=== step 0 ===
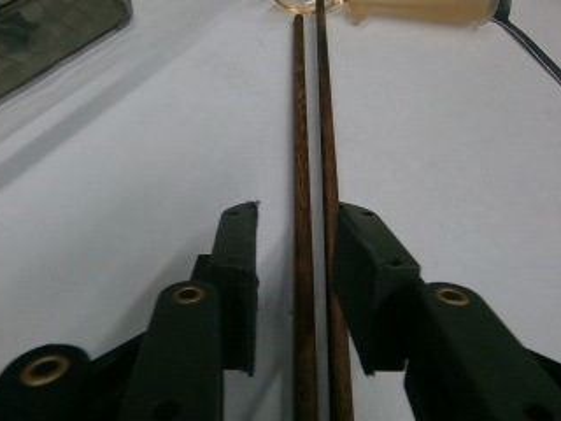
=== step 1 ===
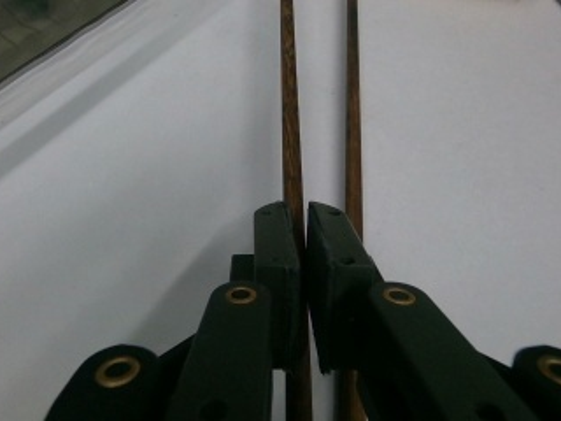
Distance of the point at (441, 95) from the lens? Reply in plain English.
The point at (441, 95) has a depth from the camera of 16.7 cm.
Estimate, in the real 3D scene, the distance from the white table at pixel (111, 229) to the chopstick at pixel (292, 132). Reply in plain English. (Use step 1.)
The distance from the white table at pixel (111, 229) to the chopstick at pixel (292, 132) is 7.2 cm.
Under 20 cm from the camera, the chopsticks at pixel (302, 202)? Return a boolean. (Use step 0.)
True
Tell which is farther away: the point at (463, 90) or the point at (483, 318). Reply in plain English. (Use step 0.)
For the point at (463, 90) versus the point at (483, 318), the deeper object is the point at (463, 90).
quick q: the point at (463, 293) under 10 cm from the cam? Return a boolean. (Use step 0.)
True
